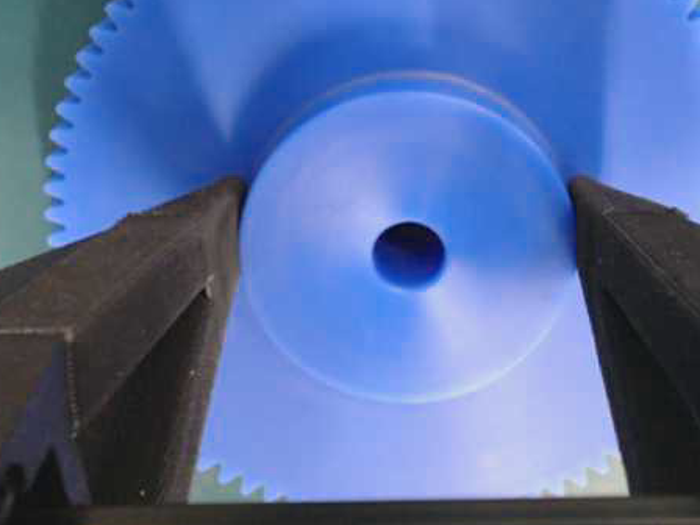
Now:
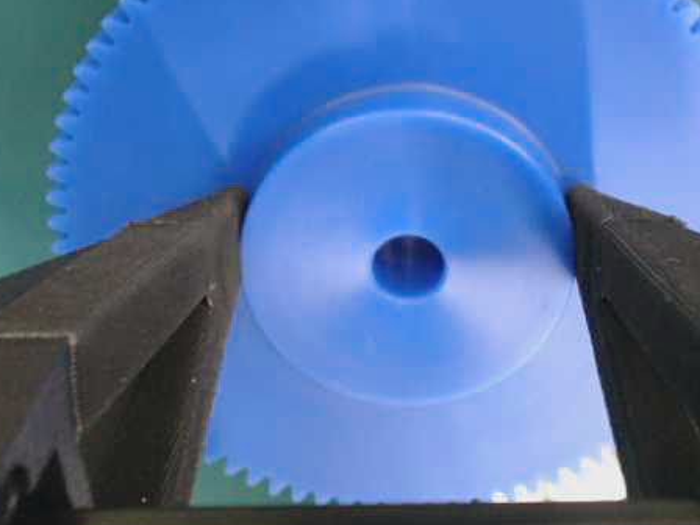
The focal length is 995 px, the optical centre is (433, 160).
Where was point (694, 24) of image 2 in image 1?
moved
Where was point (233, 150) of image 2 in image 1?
moved
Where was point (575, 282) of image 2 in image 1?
moved
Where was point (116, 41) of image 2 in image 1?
moved
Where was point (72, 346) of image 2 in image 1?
on the gripper
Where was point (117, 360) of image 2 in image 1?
on the gripper
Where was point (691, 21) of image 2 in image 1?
moved
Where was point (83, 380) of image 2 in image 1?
on the gripper
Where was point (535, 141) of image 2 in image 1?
moved
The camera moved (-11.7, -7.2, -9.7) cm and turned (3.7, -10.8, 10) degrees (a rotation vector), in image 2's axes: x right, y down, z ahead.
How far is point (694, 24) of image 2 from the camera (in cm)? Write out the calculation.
Same point in image 1: it moved, so can't triangulate
Depth ≈ 15.8 cm
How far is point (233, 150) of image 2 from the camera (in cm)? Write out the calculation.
Same point in image 1: it moved, so can't triangulate
Depth ≈ 16.3 cm
